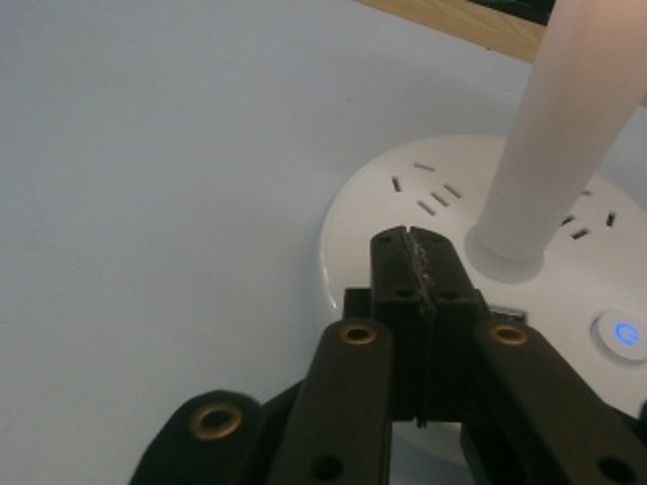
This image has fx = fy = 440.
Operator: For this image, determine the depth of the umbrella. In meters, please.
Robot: No umbrella in this image
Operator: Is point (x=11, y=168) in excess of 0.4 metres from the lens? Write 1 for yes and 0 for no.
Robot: 0
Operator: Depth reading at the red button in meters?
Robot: No red button in this image
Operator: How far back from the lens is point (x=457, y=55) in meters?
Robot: 0.255 metres
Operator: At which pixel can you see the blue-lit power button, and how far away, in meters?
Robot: (x=625, y=334), 0.112 metres
